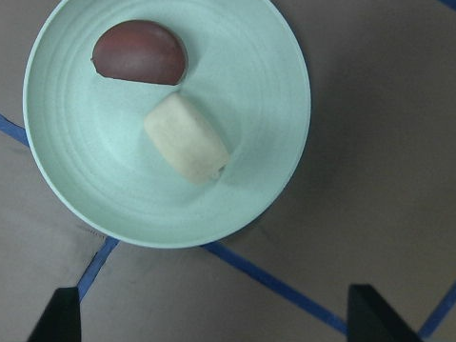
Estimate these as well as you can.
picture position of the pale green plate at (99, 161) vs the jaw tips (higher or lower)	Higher.
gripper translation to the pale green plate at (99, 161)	7.1cm left / 2.2cm up / 17.6cm forward.
